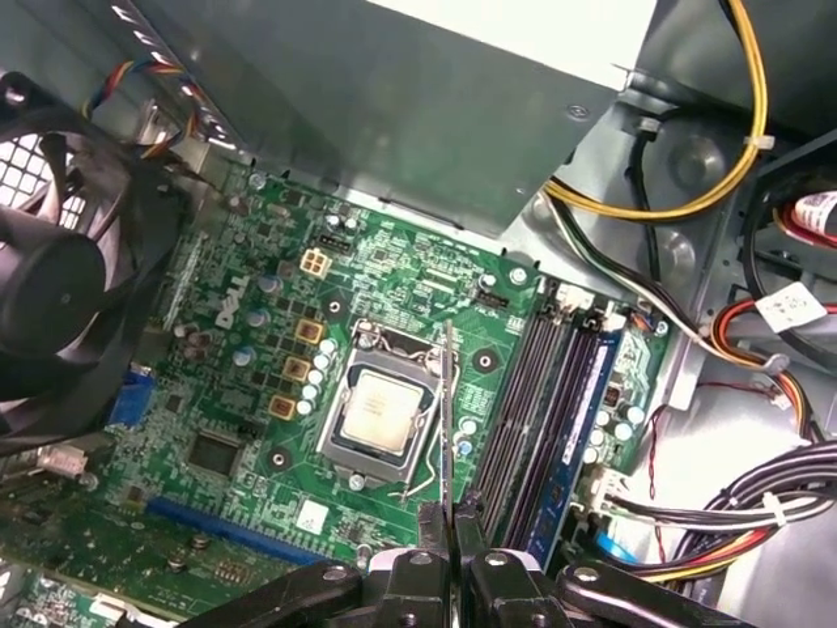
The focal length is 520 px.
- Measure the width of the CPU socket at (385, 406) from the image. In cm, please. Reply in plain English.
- For the CPU socket at (385, 406), the width is 4.7 cm.
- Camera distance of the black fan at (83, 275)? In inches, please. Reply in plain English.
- Measured from the camera, the black fan at (83, 275) is 5.9 in away.
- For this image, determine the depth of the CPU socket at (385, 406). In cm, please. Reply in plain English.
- The camera sees the CPU socket at (385, 406) at a depth of 23.7 cm.
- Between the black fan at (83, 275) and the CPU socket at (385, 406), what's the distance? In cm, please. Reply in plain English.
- Taking depth into account, the black fan at (83, 275) and the CPU socket at (385, 406) are 13.1 cm apart.
